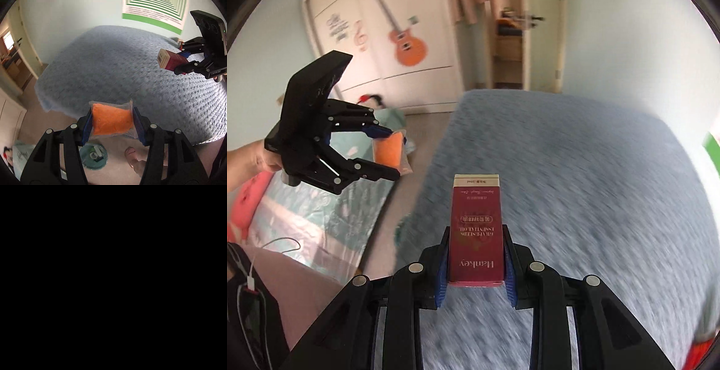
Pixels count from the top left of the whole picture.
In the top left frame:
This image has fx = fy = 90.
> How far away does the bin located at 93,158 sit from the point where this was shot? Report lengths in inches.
25.1 in
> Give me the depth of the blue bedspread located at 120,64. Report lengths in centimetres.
32.8 cm
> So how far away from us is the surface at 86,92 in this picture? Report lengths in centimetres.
26.6 cm
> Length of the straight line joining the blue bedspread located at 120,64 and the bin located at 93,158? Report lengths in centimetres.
84.6 cm
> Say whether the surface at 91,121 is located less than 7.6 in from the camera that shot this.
yep
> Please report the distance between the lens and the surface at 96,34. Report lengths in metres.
0.511 m
